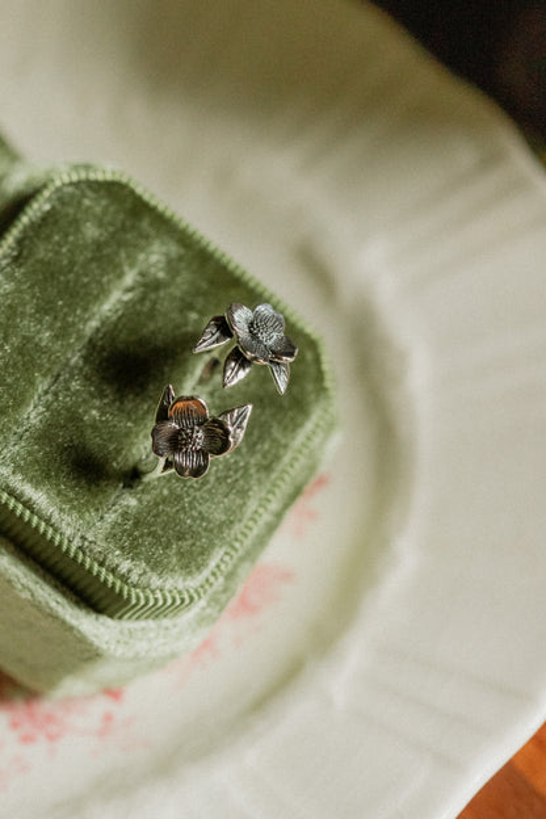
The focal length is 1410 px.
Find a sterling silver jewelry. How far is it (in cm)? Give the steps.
Pixel: (251, 343)
Endpoints: (208, 324), (293, 360)
Size in pixels = √((293 - 208)² + (360 - 324)²) = 92 px
Physical size ≈ 1.2 cm
Depth = focal length × physical size / size in pixels = 1410 × 1.2 / 92 = 18.4 cm
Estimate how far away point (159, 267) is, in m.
0.20
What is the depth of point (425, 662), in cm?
22.1
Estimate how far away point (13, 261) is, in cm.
19.3
